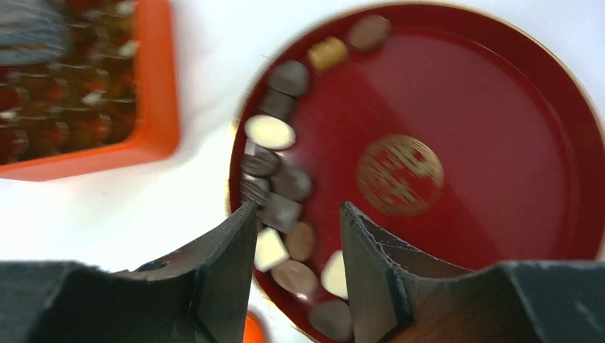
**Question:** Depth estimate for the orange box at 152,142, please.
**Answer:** 0.265 m.

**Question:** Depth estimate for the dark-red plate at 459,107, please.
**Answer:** 0.270 m.

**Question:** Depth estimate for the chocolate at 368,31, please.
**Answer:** 0.274 m.

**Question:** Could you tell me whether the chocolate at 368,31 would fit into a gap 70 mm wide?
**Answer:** Yes.

